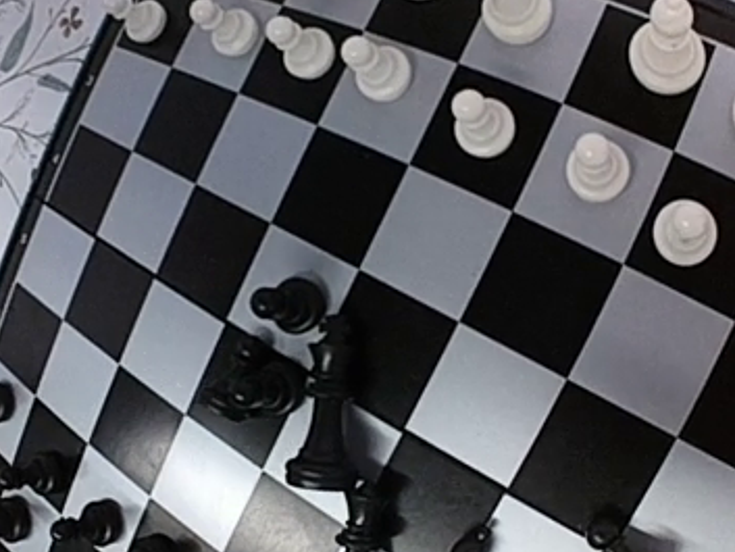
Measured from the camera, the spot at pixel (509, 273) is 7.0 in away.
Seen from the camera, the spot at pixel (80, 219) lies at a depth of 9.3 in.
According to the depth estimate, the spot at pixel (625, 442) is 6.4 in from the camera.
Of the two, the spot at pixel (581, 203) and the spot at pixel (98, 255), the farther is the spot at pixel (98, 255).
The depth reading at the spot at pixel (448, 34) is 7.5 in.
